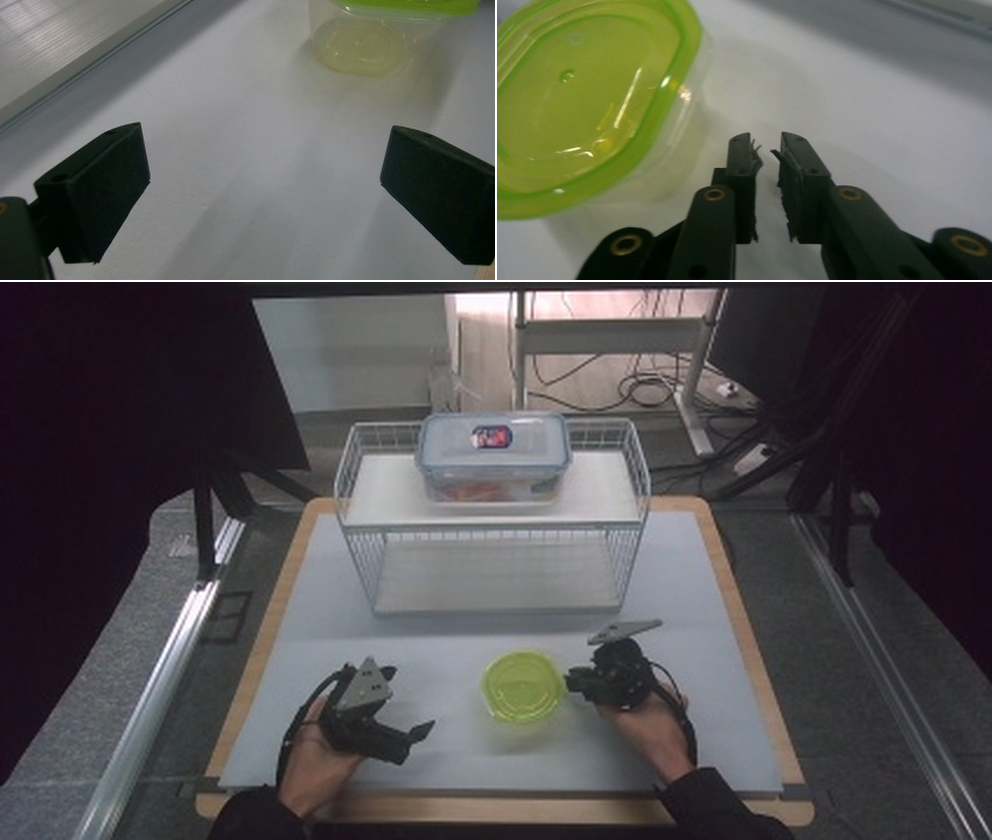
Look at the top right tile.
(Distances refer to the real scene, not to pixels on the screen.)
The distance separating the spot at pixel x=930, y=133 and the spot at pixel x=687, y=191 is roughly 0.12 m.
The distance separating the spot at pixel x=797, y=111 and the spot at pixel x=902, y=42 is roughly 0.07 m.
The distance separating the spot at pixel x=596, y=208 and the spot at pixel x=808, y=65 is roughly 0.14 m.
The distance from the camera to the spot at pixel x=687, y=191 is 0.13 m.
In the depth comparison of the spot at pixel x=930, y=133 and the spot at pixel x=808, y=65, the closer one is the spot at pixel x=930, y=133.
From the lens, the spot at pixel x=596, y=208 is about 0.14 m away.
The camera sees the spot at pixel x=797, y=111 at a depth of 0.14 m.
